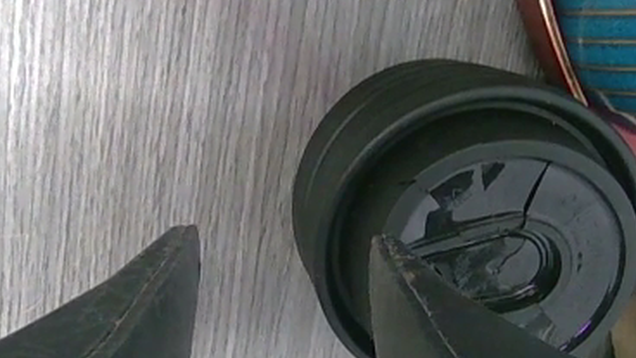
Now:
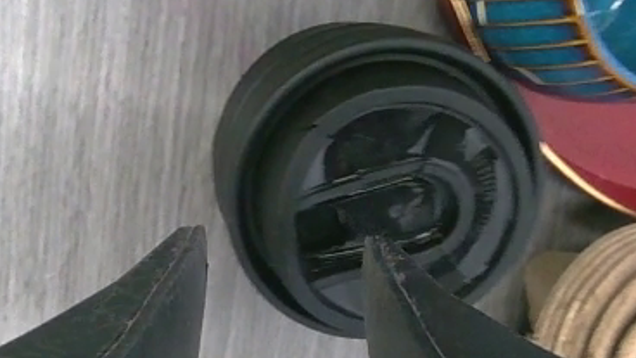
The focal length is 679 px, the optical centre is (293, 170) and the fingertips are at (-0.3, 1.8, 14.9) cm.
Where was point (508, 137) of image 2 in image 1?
[617, 193]
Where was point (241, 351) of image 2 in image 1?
out of view
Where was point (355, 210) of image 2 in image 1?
[450, 265]
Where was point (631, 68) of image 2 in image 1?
out of view
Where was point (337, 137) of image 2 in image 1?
[436, 192]
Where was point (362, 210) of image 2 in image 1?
[457, 265]
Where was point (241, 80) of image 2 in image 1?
[324, 119]
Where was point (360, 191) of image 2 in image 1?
[456, 246]
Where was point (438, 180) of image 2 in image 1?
[539, 236]
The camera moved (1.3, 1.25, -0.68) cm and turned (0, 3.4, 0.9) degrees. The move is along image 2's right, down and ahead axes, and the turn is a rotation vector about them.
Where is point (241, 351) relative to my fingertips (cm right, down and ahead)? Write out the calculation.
Match in image 1: out of view, so can't triangulate
Estimated depth ≈ 22.9 cm
Right of the camera = (x − centre x) × depth / focal length = (241 − 293) × 22.9 / 679 = -1.8 cm
Down from the camera = (y − centre y) × depth / focal length = (351 − 170) × 22.9 / 679 = 6.1 cm
From the fingertips = (right, down, depth) − fingertips = (-1.8, 6.1, 22.9) − (-0.3, 1.8, 14.9) = (-1.5, 4.3, 8.0) cm
Between the fingers? no
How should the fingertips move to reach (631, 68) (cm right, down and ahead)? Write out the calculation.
Match in image 1: out of view, so can't triangulate
Estimated depth ≈ 20.6 cm
Right of the camera = (x − centre x) × depth / focal length = (631 − 293) × 20.6 / 679 = 10.3 cm
Down from the camera = (y − centre y) × depth / focal length = (68 − 170) × 20.6 / 679 = -3.1 cm
From the fingertips = (right, down, depth) − fingertips = (10.3, -3.1, 20.6) − (-0.3, 1.8, 14.9) = (10.6, -4.9, 5.7) cm
Between the fingers? no
